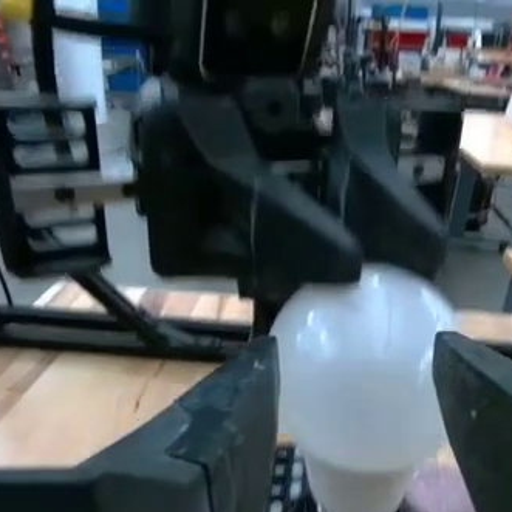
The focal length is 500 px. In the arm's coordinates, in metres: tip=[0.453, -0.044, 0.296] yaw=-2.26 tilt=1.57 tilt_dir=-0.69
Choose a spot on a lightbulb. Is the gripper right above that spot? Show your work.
Lightbulb: pixel (356, 384)
Spot straight below the gripper: below the image
Error right in the image ≈ 0.002 m
Error up in the image ≈ 0.012 m
Image right, in the arm's axes = (cos(yaw), sin(yaw)) = (cos(-2.26), sin(-2.26)) = (-0.636, -0.772)
Image up, in the arm's axes = (-sin(yaw), cos(yaw)) = (0.772, -0.636)
Move = error right * image right + error up * image up = 0.002 * (-0.636, -0.772) + 0.012 * (0.772, -0.636) = (0.008, -0.009) m
Target = tip + move = (0.453, -0.044) + (0.008, -0.009) = (0.461, -0.053) m
Length of the move = sqrt(0.008^2 + (-0.009)^2) = 0.012 m
Lined up (within 0.02 m)? 0.012 < 0.02, so yes
